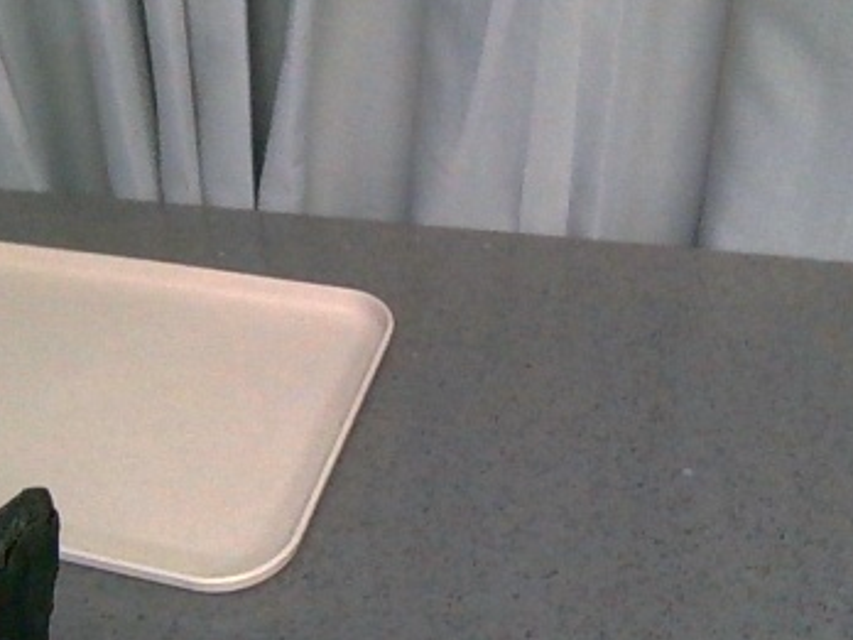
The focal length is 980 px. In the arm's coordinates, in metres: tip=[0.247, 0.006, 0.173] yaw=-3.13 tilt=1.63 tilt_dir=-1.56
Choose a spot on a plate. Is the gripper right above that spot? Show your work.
Plate: pixel (67, 400)
Where the gripper would land: below the image
Error right in the image ≈ -0.181 m
Error up in the image ≈ 0.354 m
Image right, in the arm's axes = (cos(yaw), sin(yaw)) = (cos(-3.13), sin(-3.13)) = (-1.000, -0.012)
Image up, in the arm's axes = (-sin(yaw), cos(yaw)) = (0.012, -1.000)
Move = error right * image right + error up * image up = -0.181 * (-1.000, -0.012) + 0.354 * (0.012, -1.000) = (0.185, -0.352) m
Goal = tip + move = (0.247, 0.006) + (0.185, -0.352) = (0.432, -0.346) m
Distance to move = sqrt(0.185^2 + (-0.352)^2) = 0.398 m
Lined up (within 0.02 m)? 0.398 >= 0.02, so no
